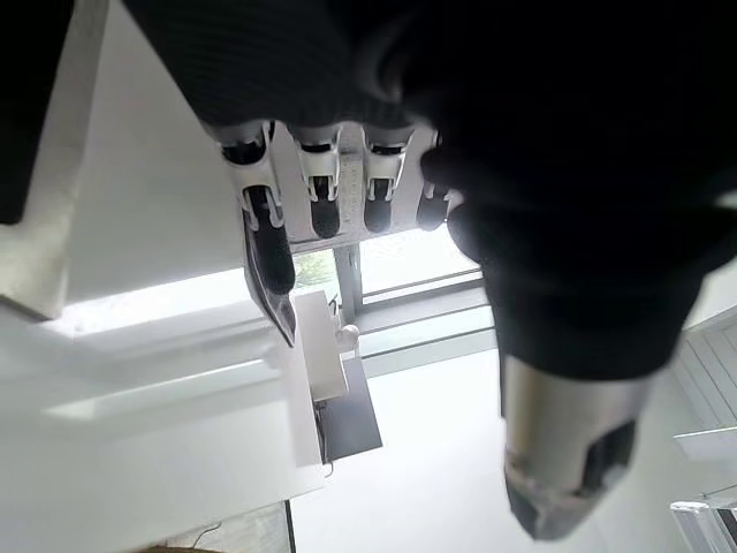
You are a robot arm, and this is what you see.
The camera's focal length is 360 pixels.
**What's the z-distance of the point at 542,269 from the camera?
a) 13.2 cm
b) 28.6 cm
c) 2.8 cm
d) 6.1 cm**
d

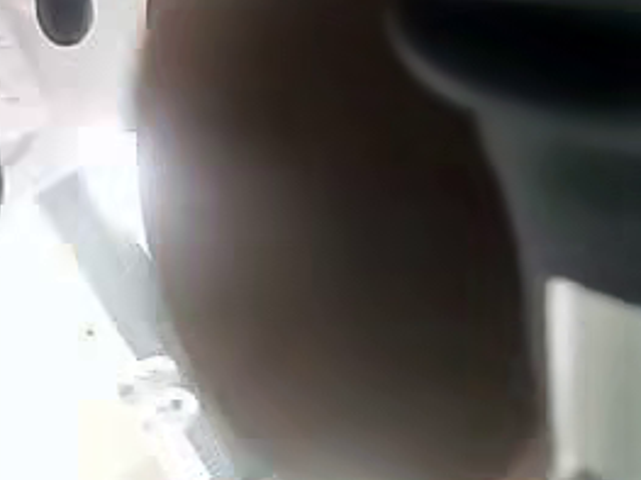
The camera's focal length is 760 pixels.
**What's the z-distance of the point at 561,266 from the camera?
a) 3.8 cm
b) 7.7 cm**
b

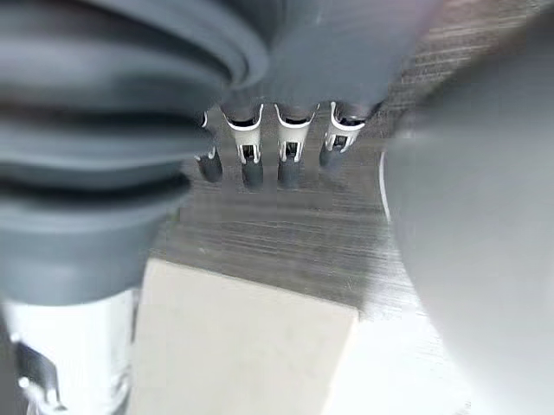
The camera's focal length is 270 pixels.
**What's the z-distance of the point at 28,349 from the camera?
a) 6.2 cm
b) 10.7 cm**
a

